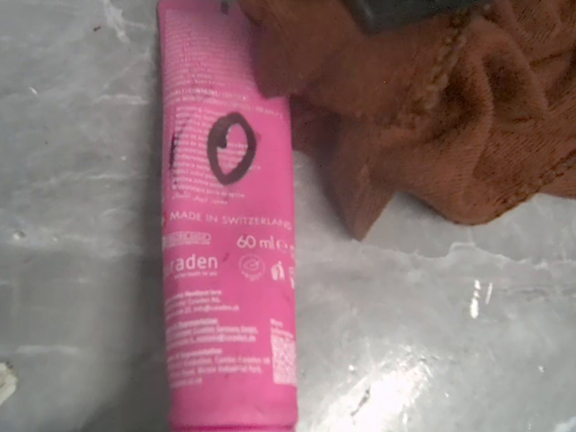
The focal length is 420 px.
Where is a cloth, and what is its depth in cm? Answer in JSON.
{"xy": [504, 109], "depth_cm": 14.5}
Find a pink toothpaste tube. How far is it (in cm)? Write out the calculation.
Location: (227, 252)
Endpoints: (163, 284), (294, 282)
Size in pixels = sqrt((294 - 163)^2 + (284 - 282)^2) = 131 px
Real size ≈ 3.2 cm
Depth = focal length * real size / size in pixels = 420 * 3.2 / 131 = 10.3 cm
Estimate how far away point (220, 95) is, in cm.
11.4
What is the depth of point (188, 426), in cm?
8.9
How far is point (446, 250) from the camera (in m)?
0.14
